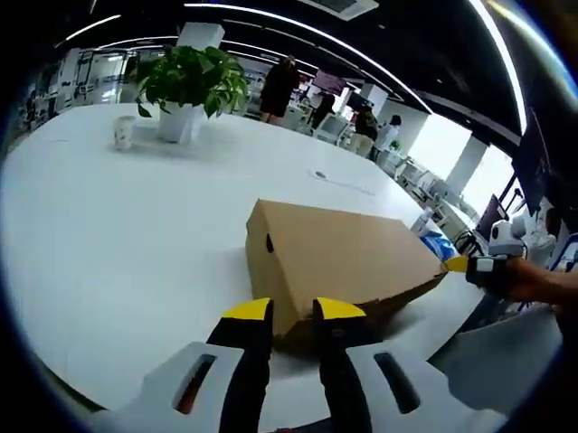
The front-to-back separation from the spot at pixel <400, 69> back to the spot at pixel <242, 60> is 1.549 m.
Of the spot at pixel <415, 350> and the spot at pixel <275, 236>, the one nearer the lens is the spot at pixel <275, 236>.
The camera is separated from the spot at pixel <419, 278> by 0.187 m.
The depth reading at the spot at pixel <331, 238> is 0.192 m.
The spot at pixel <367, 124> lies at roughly 2.871 m from the camera.
